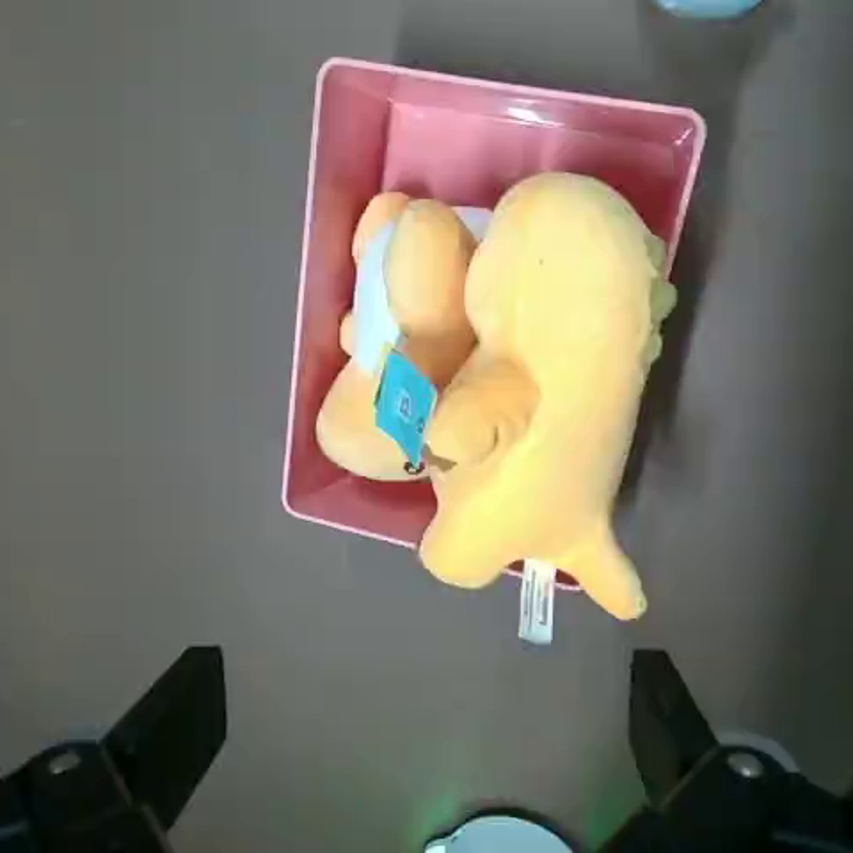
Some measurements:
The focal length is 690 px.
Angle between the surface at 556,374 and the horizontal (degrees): 14 degrees
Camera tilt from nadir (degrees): 23 degrees
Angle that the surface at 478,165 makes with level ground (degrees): 0 degrees
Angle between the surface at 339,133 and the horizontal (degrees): 85 degrees
